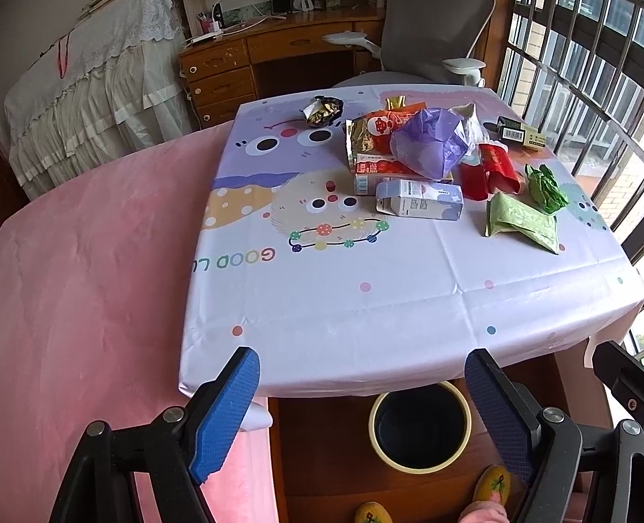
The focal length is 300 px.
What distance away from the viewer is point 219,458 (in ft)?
0.244

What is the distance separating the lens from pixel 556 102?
0.726m

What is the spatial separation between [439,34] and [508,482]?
165.1 centimetres

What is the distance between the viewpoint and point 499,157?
1.238 ft

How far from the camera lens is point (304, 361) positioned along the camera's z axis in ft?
1.003

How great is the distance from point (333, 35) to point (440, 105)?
2.619 feet

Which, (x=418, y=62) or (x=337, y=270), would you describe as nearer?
(x=337, y=270)

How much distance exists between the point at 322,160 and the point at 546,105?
0.889m

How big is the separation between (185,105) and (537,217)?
1.706 meters

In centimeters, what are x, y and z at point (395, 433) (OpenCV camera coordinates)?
(21.2, 52.2, 79.8)

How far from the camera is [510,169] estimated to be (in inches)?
14.20

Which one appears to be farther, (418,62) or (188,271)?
(418,62)

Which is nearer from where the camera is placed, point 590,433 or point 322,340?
point 590,433

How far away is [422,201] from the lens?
376 mm

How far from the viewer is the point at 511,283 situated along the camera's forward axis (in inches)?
12.64

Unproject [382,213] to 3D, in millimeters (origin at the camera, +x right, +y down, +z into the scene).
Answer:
(83, -67, 409)

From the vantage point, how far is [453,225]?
38.3 cm

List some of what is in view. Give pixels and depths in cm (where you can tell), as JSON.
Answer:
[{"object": "pink bedspread", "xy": [76, 282]}, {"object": "crumpled gold foil wrapper", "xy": [323, 111], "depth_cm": 53.2}, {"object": "red snack bag", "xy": [378, 131], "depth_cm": 46.0}]
